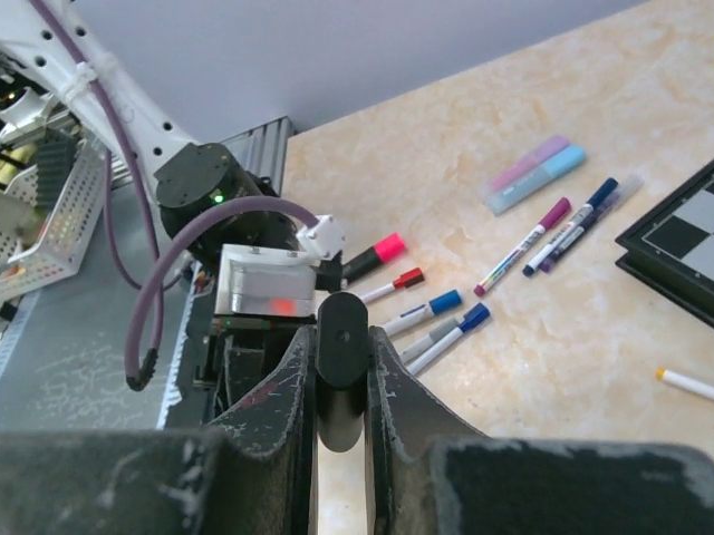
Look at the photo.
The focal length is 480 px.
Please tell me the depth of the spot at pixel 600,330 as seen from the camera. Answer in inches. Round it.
17 in.

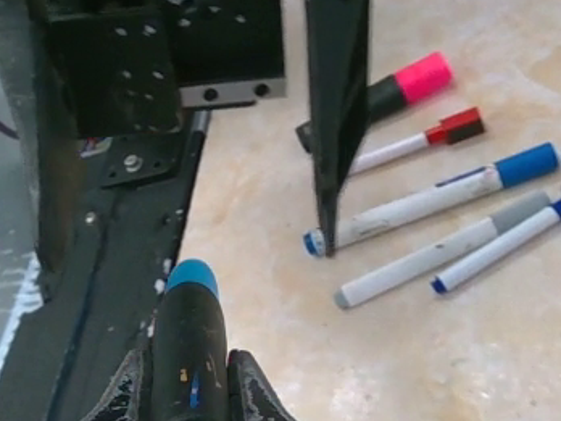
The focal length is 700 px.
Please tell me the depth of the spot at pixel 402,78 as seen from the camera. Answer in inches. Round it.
18 in.

